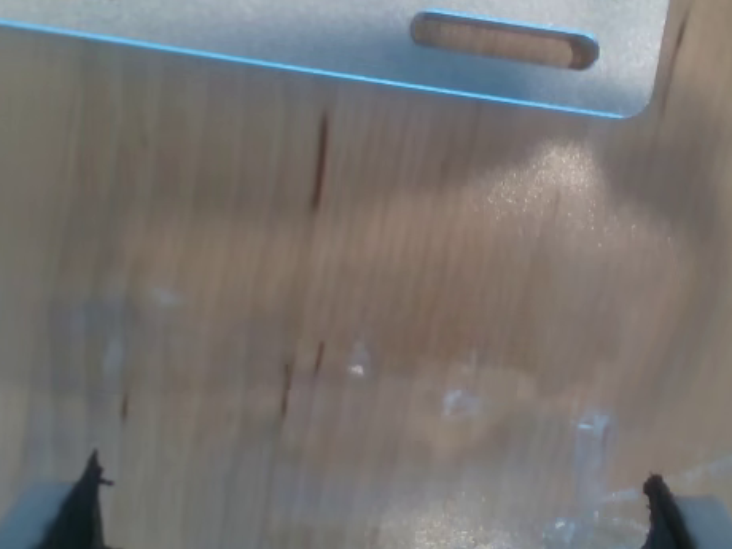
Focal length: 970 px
> Checking: how far is the point at (645, 382) from my camera right now?
about 17.4 centimetres
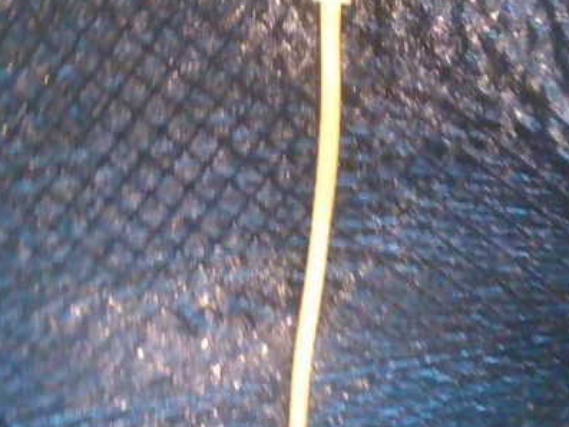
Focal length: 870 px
> Checking: how far is the point at (197, 136) from my camera right now?
about 27.5 centimetres
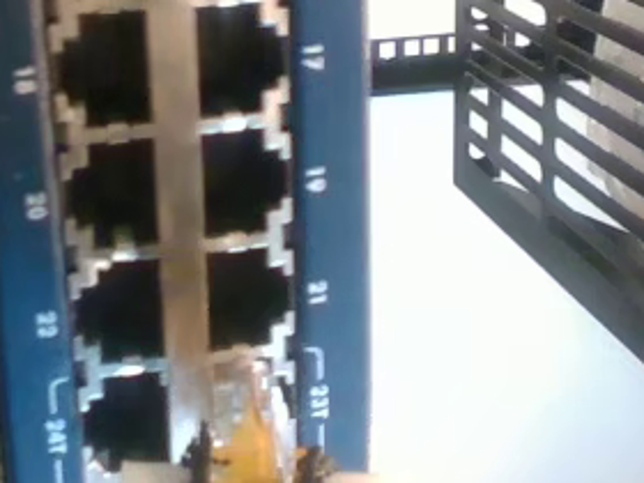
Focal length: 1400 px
> Checking: how far is the point at (355, 357) from my camera right now?
about 17.5 centimetres
